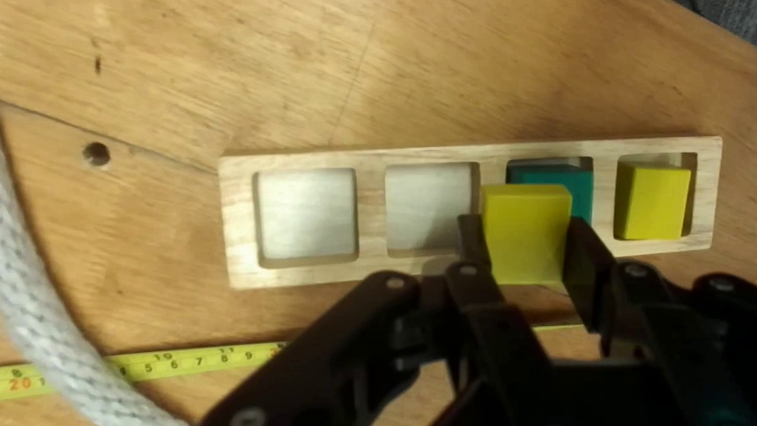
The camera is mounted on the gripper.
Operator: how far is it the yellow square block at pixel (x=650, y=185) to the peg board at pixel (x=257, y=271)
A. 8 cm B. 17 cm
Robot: B.
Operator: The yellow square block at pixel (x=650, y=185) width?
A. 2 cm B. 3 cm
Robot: B.
